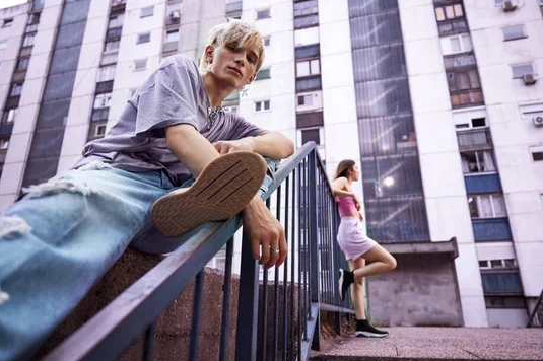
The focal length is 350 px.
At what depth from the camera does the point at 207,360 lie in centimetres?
164

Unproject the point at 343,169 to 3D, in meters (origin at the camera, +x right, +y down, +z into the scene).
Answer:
(0.82, -0.12, 4.05)

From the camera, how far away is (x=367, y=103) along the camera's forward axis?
16408mm

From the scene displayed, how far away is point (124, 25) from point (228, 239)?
24.4 metres

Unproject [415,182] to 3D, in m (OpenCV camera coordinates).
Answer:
(6.02, 0.06, 14.81)

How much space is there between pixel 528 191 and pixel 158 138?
16055 millimetres

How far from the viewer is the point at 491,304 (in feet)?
42.2

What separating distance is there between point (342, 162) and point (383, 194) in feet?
38.0

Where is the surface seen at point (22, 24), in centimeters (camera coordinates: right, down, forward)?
(-1693, -1061, 2407)

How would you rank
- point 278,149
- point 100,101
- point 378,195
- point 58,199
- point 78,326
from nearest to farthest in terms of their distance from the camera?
point 58,199
point 78,326
point 278,149
point 378,195
point 100,101

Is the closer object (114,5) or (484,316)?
(484,316)

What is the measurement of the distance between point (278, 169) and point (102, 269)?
3.17 feet

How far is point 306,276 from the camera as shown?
7.09 ft

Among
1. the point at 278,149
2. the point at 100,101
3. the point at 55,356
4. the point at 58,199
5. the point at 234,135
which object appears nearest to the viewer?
the point at 55,356

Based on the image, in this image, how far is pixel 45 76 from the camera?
2196 centimetres

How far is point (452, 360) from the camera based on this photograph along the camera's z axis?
1.74m

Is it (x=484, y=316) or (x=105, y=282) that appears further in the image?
(x=484, y=316)

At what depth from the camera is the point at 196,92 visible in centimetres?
136

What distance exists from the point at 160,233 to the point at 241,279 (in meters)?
0.30

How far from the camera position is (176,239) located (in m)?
1.20

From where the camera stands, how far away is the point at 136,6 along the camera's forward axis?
21990 millimetres

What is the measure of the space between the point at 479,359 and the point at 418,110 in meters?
15.6

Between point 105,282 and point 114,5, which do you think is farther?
point 114,5
